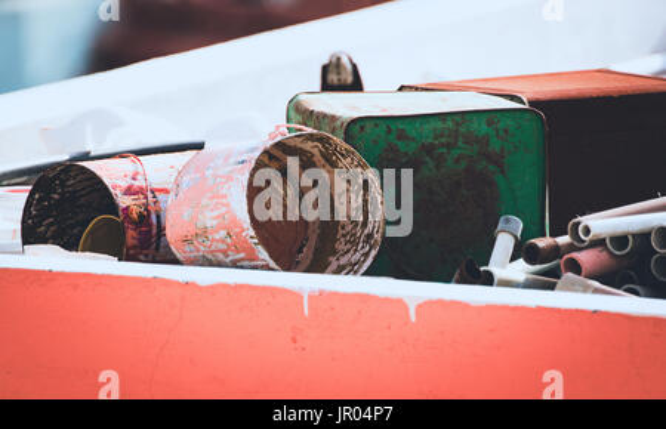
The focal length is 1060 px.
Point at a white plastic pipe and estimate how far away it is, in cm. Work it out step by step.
Location: (585, 286)
Edges: (558, 281), (629, 295)
Apparent span = √((629 - 558)² + (295 - 281)²) = 72 px
Physical span ≈ 7.3 cm
Distance = focal length · physical span / apparent span = 1060 · 7.3 / 72 = 107.5 cm
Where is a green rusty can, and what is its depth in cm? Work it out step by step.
Location: (444, 169)
Edges: (299, 95), (545, 222)
Apparent span = √((545 - 299)² + (222 - 95)²) = 277 px
Physical span ≈ 33.4 cm
Distance = focal length · physical span / apparent span = 1060 · 33.4 / 277 = 127.8 cm
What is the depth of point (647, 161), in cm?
141.7
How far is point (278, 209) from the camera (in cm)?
137.5
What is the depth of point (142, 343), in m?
1.05
